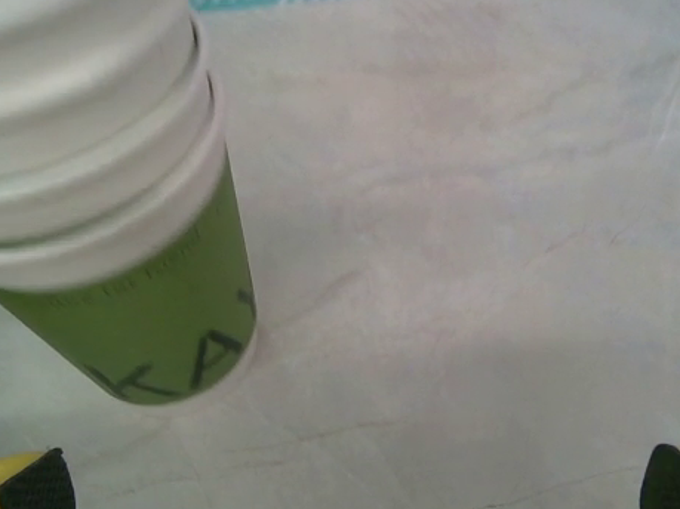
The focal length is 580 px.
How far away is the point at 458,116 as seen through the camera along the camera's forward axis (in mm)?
313

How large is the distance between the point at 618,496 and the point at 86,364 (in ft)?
0.569

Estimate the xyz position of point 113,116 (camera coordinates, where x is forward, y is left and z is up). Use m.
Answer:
(0.116, 0.045, 0.027)

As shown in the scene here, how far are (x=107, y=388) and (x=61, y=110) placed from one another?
0.394 feet

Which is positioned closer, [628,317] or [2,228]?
[2,228]

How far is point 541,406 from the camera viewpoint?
20.4 cm

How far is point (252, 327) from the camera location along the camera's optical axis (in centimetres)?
21.9

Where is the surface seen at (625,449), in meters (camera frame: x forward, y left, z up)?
(0.192, -0.096, -0.065)

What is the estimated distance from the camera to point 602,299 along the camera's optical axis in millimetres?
230

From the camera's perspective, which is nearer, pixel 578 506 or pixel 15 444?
pixel 578 506

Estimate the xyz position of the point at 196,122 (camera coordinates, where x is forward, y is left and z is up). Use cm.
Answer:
(13.8, 3.4, 3.1)

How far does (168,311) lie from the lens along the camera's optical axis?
0.164 metres

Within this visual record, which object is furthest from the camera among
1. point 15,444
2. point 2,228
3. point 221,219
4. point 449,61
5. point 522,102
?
point 449,61

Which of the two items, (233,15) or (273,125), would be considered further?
(233,15)

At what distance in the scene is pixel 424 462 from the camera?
19.5 centimetres

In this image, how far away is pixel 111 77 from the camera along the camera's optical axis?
0.110 m

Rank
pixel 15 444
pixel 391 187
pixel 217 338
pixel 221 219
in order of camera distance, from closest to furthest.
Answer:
pixel 221 219 < pixel 217 338 < pixel 15 444 < pixel 391 187

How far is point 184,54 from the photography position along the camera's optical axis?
0.130 metres

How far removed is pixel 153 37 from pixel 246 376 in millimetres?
139

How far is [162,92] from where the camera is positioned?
0.406ft

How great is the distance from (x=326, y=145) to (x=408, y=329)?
0.120m
